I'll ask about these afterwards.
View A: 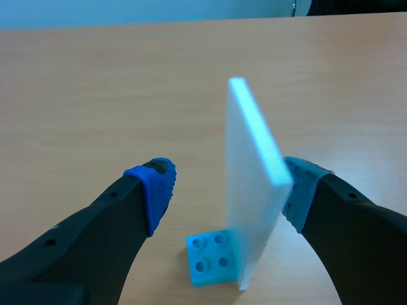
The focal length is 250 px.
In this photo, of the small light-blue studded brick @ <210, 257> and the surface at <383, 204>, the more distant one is the surface at <383, 204>.
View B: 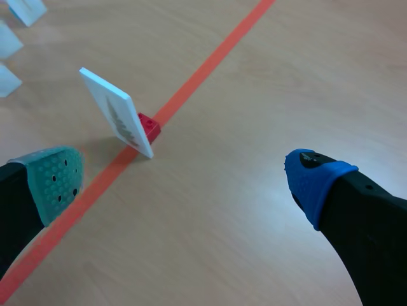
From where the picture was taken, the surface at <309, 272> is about 0.253 m away.
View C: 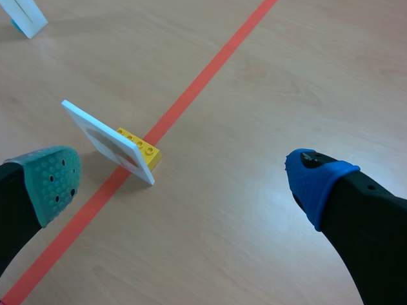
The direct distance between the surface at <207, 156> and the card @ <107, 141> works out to 0.126 m.
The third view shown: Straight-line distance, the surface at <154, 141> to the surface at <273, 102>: 0.175 m.
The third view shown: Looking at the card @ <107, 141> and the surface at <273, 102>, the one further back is the surface at <273, 102>.
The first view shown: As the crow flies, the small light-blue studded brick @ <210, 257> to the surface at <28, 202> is 0.175 m.
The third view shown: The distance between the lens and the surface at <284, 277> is 0.265 m.
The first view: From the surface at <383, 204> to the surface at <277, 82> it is 0.183 m.
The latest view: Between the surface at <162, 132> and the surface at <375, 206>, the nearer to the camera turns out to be the surface at <375, 206>.
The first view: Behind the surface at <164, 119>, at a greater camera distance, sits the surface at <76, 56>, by 0.090 m.
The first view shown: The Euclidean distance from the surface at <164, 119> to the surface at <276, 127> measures 0.123 m.
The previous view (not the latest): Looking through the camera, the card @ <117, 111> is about 0.241 m away.
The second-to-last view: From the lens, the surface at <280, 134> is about 0.316 m away.
